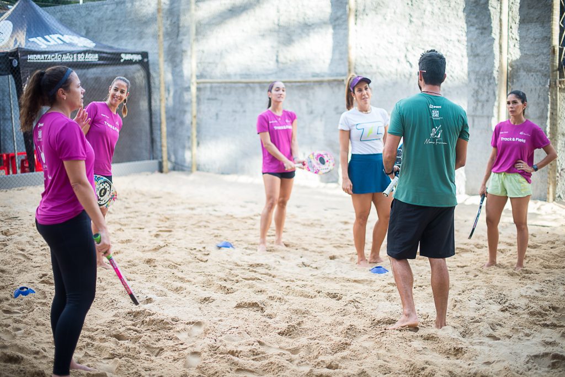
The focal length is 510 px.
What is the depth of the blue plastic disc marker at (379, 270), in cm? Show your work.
Edge pixels: (370, 271), (388, 270)
Physical size parallel to the image plane ≈ 16.9 cm
Apparent size = √((388 − 370)² + (271 − 270)²) = 18 px
Depth = focal length × physical size / apparent size = 510 × 16.9 / 18 = 478.8 cm
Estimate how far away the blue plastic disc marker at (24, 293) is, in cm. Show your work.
Edge pixels: (13, 295), (34, 290)
Physical size parallel to the image plane ≈ 17.3 cm
Apparent size = √((34 − 13)² + (295 − 290)²) = 22 px
Depth = focal length × physical size / apparent size = 510 × 17.3 / 22 = 401.0 cm
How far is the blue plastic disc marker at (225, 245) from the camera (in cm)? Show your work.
Edge pixels: (216, 245), (233, 245)
Physical size parallel to the image plane ≈ 18.7 cm
Apparent size = 233 − 216 = 17 px
Depth = focal length × physical size / apparent size = 510 × 18.7 / 17 = 561.0 cm
